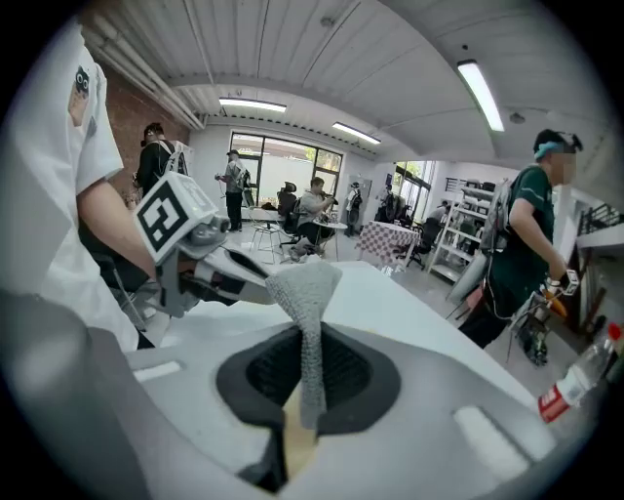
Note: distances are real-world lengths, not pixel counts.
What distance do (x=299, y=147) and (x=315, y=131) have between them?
68.9 cm

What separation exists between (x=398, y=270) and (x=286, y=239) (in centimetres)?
233.0

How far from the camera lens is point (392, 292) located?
0.414 m

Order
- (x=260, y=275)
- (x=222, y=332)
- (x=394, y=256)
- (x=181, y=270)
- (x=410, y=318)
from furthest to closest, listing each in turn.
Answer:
(x=394, y=256) → (x=410, y=318) → (x=222, y=332) → (x=260, y=275) → (x=181, y=270)

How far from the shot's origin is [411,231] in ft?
7.353

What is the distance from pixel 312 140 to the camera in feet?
12.624

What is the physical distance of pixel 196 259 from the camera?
124 millimetres

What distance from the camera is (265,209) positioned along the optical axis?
3.965 m

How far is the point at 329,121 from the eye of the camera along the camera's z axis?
2.969 m

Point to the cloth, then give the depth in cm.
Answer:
(308,313), 9.6 cm

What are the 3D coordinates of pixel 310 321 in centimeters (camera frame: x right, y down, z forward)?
(-0.1, 5.0, 9.4)

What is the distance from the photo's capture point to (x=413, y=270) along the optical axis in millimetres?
2797

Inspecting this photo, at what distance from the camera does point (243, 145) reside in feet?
11.321

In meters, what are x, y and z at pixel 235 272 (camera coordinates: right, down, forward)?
(-0.080, 0.025, 0.141)

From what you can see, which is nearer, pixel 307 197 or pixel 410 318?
pixel 410 318

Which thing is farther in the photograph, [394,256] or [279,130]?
[279,130]

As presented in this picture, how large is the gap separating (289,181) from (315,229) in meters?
2.863

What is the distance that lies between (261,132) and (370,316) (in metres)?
4.801
